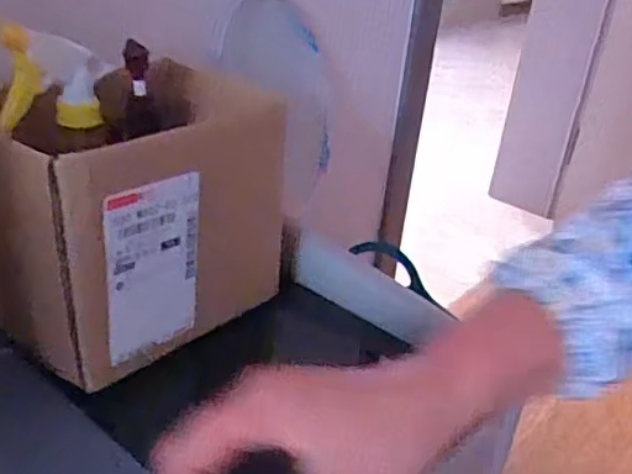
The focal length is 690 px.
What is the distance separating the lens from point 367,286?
60.2 cm

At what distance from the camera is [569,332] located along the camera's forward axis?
12.92 inches

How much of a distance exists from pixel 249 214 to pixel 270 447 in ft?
1.009

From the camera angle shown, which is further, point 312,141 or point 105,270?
point 312,141

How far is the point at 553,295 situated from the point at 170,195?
25.2 centimetres

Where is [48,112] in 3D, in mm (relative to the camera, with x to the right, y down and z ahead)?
(-185, -86, 479)

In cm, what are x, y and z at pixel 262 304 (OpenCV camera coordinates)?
(-4.7, 5.8, 59.4)

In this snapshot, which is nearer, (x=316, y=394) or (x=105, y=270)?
(x=316, y=394)

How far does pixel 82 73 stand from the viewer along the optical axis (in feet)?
1.604

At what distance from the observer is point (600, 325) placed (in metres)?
0.327

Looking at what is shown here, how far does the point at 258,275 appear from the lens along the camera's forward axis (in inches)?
23.34

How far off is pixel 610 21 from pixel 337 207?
843 millimetres

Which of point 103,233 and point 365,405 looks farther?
point 103,233

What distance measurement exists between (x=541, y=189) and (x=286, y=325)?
1476 mm

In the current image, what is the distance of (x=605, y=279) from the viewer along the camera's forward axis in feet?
1.086

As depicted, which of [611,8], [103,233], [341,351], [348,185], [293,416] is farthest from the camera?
[611,8]

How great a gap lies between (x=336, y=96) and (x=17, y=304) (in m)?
0.631

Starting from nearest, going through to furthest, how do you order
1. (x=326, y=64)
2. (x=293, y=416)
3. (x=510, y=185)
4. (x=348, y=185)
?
(x=293, y=416) < (x=326, y=64) < (x=348, y=185) < (x=510, y=185)

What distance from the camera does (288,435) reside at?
287 mm

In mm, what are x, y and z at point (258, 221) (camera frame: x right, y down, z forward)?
(-48, -13, 579)

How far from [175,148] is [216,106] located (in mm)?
102

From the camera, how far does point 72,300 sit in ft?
1.440

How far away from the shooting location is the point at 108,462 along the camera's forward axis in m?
0.520
